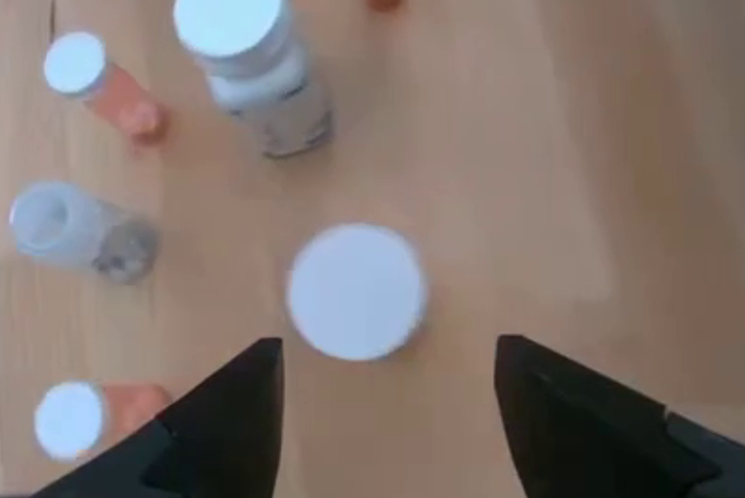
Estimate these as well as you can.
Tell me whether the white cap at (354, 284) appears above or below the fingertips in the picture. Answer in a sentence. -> The white cap at (354, 284) appears above the fingertips in the picture.
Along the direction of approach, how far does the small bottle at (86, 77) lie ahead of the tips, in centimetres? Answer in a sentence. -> The axial distance from the jaws to the small bottle at (86, 77) is 15.0 centimetres.
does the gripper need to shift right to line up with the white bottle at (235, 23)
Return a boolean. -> false
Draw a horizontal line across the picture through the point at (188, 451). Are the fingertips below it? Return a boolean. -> False.
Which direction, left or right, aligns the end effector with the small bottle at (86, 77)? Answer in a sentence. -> Compared with the jaws, the small bottle at (86, 77) is off to the left.
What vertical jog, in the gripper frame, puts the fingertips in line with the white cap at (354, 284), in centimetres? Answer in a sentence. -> The up/down move of the end effector in its own frame that lines it up with the white cap at (354, 284) is 2.0 centimetres down.
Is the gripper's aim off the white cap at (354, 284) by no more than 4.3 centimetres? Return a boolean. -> true
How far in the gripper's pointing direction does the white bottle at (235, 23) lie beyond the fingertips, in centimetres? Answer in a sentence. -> The forward distance from the fingertips along the approach axis to the white bottle at (235, 23) is 12.2 centimetres.
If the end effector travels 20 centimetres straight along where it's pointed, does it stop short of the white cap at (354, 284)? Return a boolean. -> false
